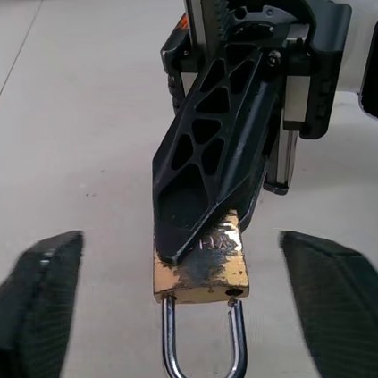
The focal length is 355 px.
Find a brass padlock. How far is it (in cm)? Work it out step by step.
Position in the image: (203, 267)
Opposite edges: (161, 313), (241, 302)
Apparent span = sqrt((241 - 161)^2 + (313 - 302)^2) = 81 px
Real span ≈ 2.2 cm
Distance = focal length * real span / apparent span = 355 * 2.2 / 81 = 9.6 cm
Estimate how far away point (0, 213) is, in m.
0.263
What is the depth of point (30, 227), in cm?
25.4
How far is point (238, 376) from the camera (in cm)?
8.7
